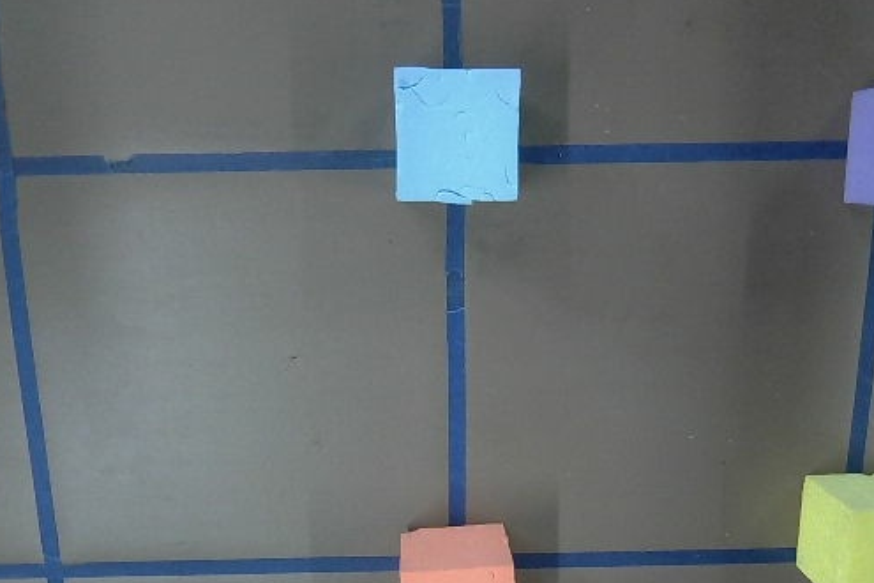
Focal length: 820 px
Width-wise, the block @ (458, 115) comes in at 0.056 m.
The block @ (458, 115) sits 0.384 m from the camera.
